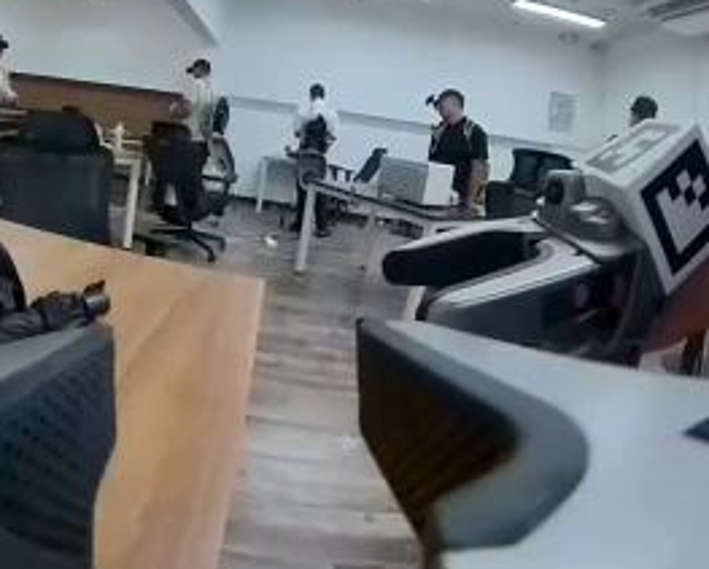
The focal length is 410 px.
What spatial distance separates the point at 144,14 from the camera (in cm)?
365.8

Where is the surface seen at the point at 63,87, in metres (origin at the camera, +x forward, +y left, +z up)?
(3.634, 3.455, 2.170)

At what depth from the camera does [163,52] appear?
3902mm

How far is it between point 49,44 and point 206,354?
5346 mm

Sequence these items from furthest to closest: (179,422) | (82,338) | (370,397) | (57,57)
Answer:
(57,57) → (179,422) → (370,397) → (82,338)

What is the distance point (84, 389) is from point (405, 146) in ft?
17.619

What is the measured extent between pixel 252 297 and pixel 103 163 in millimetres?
1143

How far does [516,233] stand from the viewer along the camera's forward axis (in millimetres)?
281

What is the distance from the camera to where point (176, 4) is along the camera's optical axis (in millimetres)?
2652

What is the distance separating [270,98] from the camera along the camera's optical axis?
455.0 centimetres

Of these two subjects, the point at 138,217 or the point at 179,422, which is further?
the point at 138,217

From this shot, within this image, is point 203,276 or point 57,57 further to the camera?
point 57,57

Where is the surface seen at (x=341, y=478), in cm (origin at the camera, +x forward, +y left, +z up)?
(151.5, 2.5, -68.8)

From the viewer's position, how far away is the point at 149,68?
12.872ft

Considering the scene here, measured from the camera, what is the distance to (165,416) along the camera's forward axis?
427 mm

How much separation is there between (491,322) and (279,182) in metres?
4.908

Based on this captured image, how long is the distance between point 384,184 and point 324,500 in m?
1.924

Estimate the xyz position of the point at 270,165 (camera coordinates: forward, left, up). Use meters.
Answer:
(4.757, 0.985, 1.407)

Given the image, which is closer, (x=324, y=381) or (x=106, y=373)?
(x=106, y=373)

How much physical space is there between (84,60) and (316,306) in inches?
161.23

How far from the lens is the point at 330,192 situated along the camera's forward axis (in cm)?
293.7

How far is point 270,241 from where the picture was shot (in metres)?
3.941

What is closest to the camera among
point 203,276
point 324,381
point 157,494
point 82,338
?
point 82,338
